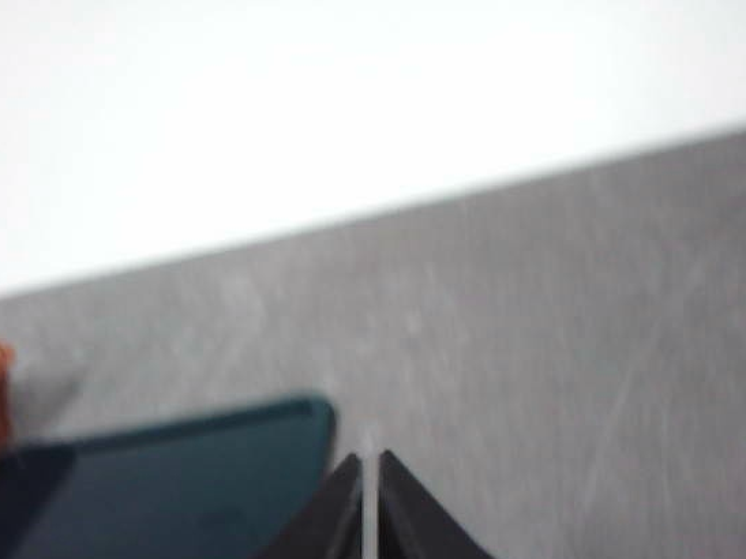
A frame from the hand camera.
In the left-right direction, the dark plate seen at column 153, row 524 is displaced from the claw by 4.9 in to the left.
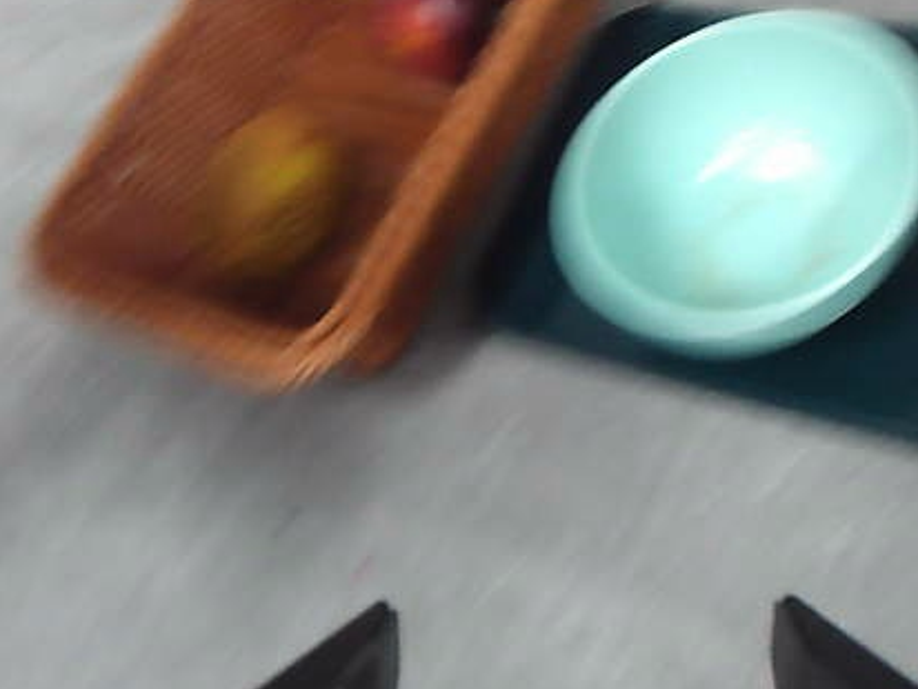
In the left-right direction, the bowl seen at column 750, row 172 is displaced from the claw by 2.5 in to the right.
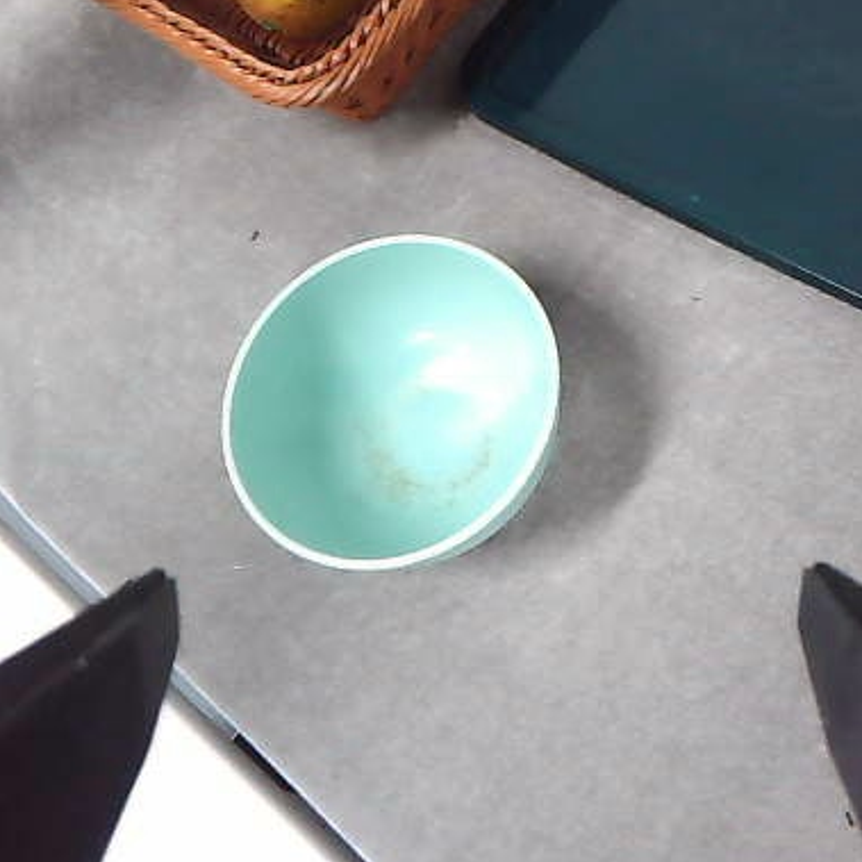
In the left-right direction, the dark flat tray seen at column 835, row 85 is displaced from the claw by 5.3 in to the right.
